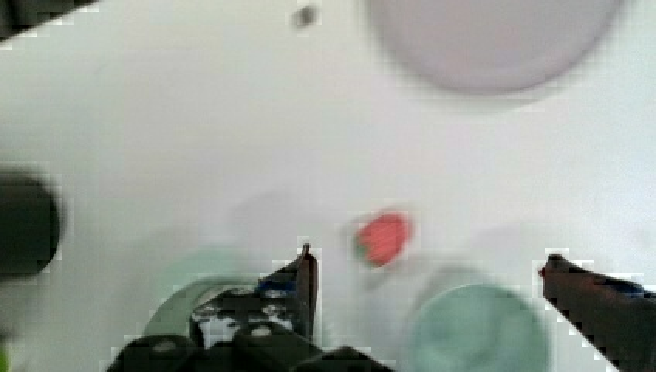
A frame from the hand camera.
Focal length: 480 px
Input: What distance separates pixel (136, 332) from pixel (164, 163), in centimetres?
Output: Roughly 16.3 centimetres.
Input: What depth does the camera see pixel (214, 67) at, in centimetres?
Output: Looks like 44.2 centimetres.
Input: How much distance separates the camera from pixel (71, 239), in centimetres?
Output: 44.5 centimetres from the camera.
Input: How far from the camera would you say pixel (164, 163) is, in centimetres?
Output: Approximately 44.6 centimetres.
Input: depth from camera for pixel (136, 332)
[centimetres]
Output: Roughly 45.6 centimetres.
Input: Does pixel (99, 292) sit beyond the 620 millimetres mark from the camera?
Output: nope
